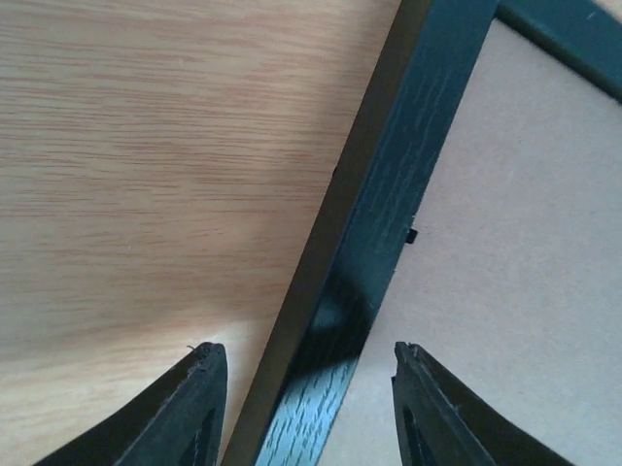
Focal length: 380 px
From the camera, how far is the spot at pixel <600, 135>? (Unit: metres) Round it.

0.13 m

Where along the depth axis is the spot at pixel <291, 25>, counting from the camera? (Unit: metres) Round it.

0.11 m

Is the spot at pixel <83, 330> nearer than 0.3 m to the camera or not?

yes

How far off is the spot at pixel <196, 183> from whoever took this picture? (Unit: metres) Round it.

0.11 m

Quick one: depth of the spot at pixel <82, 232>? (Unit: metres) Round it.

0.10 m

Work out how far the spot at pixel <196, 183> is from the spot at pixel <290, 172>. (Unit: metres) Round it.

0.03 m

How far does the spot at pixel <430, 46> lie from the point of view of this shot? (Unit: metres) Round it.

0.10 m

